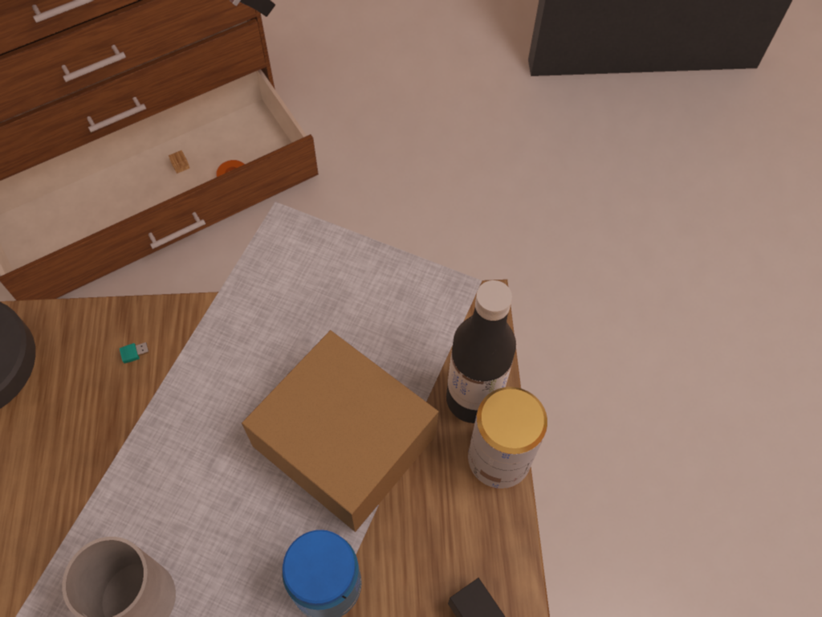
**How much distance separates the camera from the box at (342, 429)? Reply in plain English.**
Looks like 32.5 in.

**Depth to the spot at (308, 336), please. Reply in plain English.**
Maybe 37.5 in.

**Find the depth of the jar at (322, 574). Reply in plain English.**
The jar at (322, 574) sits about 29.1 in away.

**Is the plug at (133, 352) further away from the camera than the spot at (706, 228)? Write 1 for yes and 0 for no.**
0

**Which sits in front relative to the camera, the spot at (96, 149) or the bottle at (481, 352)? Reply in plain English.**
The bottle at (481, 352).

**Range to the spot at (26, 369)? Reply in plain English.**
36.0 in or so.

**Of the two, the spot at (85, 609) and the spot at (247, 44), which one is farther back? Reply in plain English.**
The spot at (247, 44) is further away.

